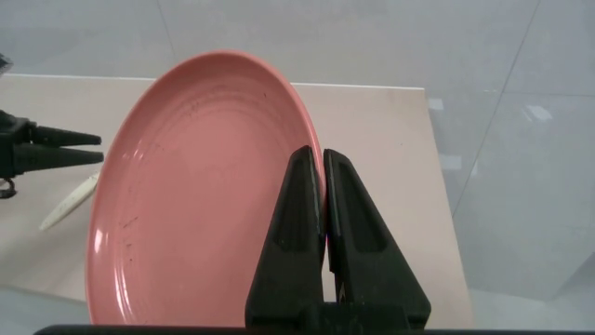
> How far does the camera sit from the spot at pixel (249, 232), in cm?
15.4
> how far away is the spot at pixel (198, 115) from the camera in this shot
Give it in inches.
7.4
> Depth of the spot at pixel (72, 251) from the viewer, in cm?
40.6
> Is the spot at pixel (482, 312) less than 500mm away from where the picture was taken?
No.
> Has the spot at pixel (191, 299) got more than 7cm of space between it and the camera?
Yes.
